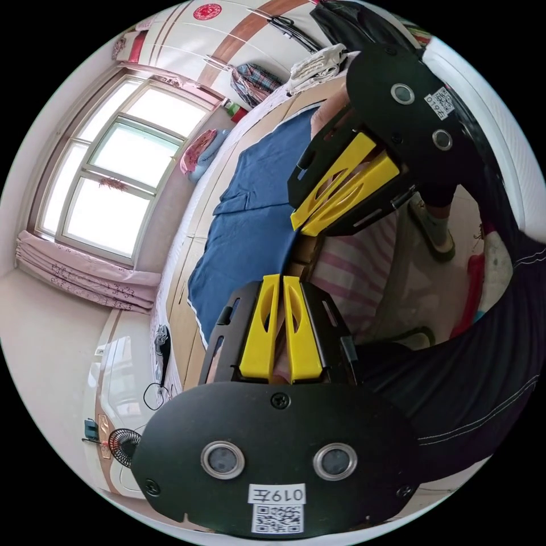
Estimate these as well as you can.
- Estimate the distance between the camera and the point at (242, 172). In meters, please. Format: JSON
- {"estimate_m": 0.69}
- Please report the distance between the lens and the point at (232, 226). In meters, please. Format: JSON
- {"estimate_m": 0.59}
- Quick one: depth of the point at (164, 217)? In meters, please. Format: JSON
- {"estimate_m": 2.97}
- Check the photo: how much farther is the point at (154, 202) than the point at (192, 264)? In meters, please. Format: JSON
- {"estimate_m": 1.72}
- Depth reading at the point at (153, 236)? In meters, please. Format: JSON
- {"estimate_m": 2.94}
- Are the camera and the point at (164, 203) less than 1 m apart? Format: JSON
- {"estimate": false}
